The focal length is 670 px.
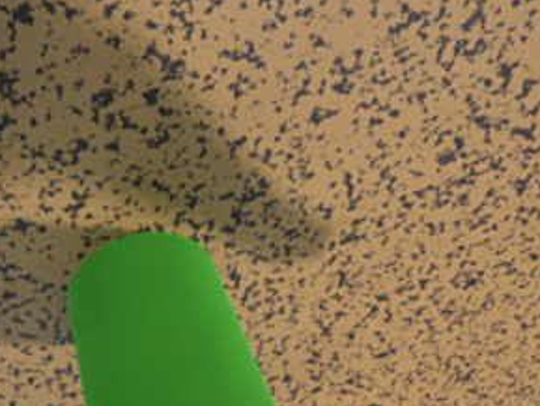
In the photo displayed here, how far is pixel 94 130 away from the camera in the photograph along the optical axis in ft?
0.304

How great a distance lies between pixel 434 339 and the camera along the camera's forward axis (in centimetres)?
15.3

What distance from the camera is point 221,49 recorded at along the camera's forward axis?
0.093 m

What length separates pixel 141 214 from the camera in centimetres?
10.4

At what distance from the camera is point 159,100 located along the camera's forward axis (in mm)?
94

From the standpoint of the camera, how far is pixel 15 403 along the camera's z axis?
0.120 m

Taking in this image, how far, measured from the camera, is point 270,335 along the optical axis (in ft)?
0.438
